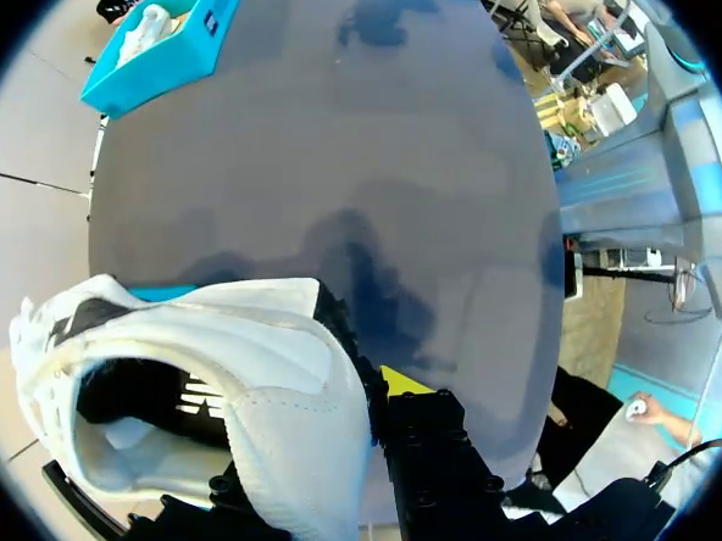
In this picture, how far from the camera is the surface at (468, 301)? In this image, the depth of the surface at (468, 301) is roughly 369 mm.
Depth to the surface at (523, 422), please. The surface at (523, 422) has a depth from the camera of 390 mm.
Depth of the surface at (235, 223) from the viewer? From the lens, the surface at (235, 223) is about 342 mm away.
